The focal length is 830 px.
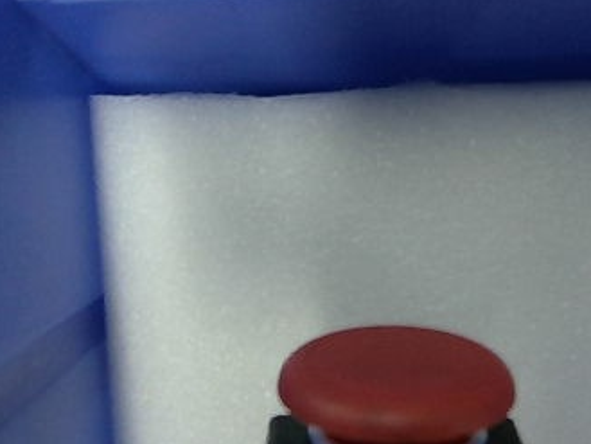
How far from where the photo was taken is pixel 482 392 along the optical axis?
0.14m

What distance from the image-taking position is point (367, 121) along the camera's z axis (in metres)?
0.21

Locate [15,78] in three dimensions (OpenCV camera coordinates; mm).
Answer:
(-62, -32, 187)

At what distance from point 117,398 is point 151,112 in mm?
78

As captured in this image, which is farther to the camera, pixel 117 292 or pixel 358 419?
pixel 117 292

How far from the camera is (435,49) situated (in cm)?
19.4

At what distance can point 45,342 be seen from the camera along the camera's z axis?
0.21 m

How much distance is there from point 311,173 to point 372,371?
75 millimetres

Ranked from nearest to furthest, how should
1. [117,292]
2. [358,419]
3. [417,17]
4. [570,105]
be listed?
[358,419] < [417,17] < [570,105] < [117,292]

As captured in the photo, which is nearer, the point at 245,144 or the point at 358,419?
the point at 358,419

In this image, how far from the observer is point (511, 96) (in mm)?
206

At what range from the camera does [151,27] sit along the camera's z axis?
0.19 m

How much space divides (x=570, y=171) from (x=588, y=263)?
0.02 meters

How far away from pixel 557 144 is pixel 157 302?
112mm

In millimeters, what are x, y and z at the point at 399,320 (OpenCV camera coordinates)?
(27, 25, 216)

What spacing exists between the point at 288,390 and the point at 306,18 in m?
0.08

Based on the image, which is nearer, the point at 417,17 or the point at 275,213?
the point at 417,17

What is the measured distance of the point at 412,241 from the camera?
21.2 cm

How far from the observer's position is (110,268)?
0.23m

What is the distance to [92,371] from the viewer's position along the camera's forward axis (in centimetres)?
22.4

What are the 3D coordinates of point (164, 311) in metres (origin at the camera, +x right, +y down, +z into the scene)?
(-0.034, 0.024, 0.224)

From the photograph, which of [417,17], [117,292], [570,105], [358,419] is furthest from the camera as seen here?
[117,292]
